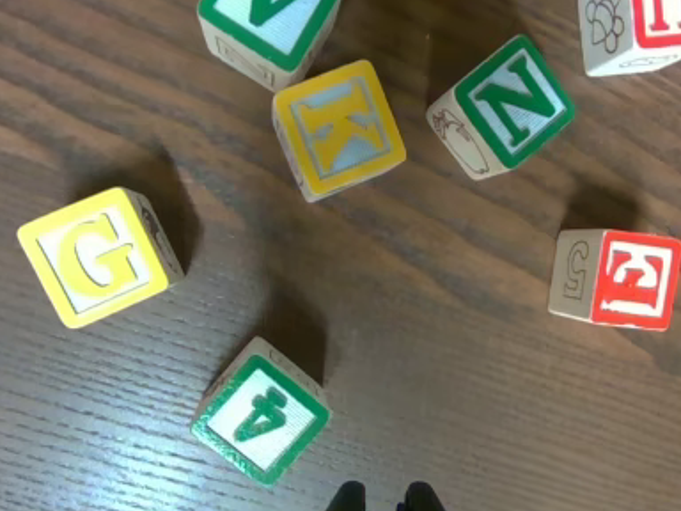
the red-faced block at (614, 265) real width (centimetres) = 4.0
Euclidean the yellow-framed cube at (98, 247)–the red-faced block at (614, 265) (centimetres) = 15.2
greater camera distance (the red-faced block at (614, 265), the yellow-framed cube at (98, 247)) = red-faced block
